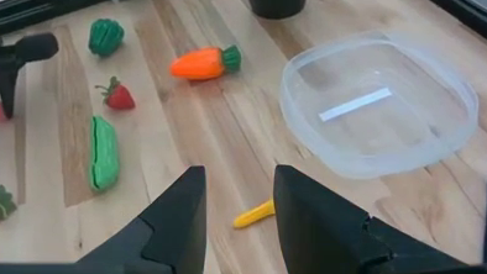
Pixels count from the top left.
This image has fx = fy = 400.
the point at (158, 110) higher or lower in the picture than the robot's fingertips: higher
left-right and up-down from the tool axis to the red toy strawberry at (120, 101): left: 115 mm; down: 109 mm
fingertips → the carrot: 405 mm
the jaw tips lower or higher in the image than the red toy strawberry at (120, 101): lower
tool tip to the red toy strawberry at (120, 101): 414 mm
